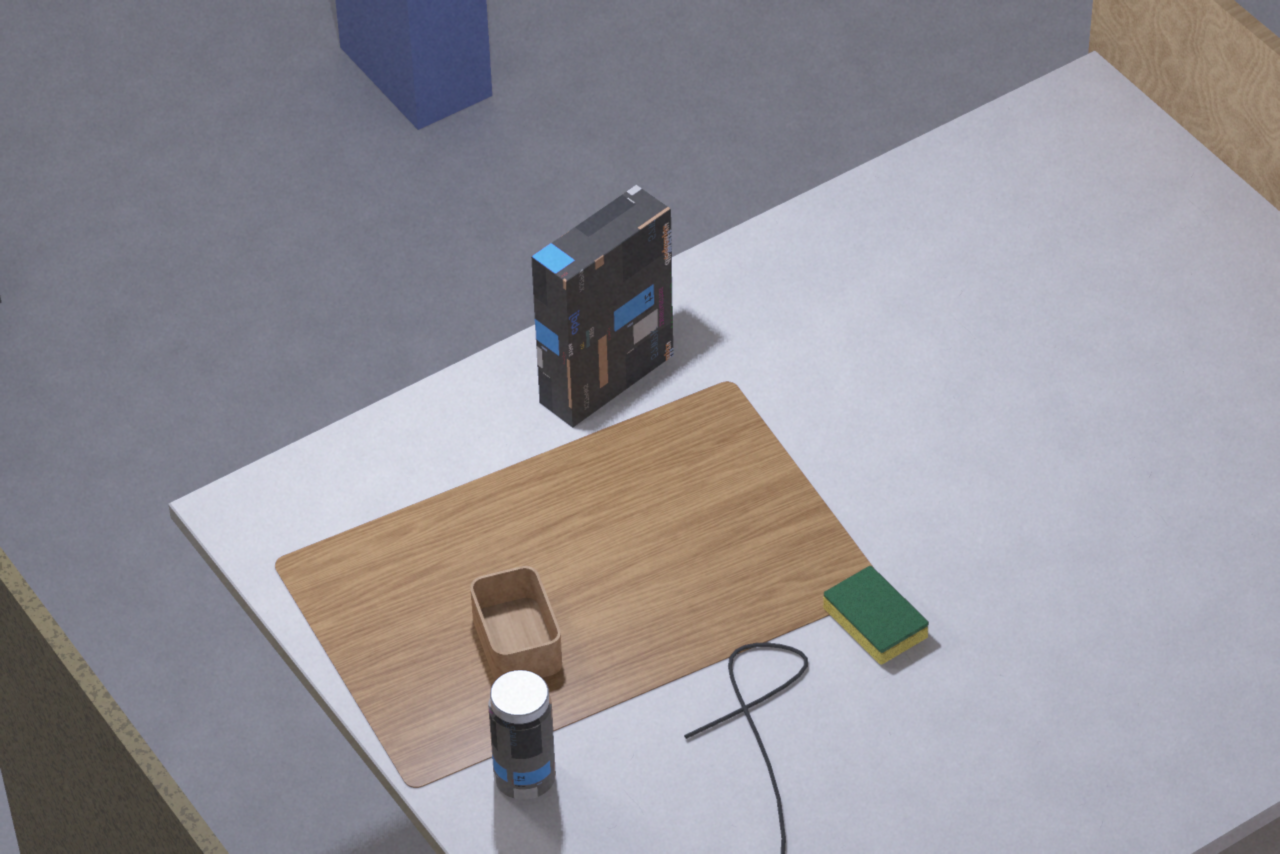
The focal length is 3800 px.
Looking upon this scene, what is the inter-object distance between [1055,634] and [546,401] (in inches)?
25.57

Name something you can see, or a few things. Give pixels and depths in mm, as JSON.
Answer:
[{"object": "box", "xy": [603, 305], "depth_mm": 4207}, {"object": "bin", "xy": [516, 623], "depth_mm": 4099}]

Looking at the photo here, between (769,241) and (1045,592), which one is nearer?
(1045,592)

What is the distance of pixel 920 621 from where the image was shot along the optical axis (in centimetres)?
406.0

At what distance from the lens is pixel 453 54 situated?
5907 mm

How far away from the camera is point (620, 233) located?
13.698ft

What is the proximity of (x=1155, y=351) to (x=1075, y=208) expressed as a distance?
249 mm

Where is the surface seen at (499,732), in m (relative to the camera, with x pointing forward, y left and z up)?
(3.867, 0.143, -0.311)

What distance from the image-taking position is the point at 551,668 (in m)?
4.045

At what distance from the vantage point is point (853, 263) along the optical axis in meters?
4.471

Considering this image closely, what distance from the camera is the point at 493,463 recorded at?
4266mm

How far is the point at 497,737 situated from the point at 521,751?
0.093 ft

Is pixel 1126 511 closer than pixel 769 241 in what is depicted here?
Yes

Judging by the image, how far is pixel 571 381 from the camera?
13.924 ft

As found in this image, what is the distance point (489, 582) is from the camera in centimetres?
408.8

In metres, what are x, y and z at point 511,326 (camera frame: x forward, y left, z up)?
(5.679, 0.192, 0.150)

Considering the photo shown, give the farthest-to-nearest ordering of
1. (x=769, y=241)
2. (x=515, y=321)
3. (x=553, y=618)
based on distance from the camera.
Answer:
(x=515, y=321) > (x=769, y=241) > (x=553, y=618)

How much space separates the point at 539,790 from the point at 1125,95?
1.278 m
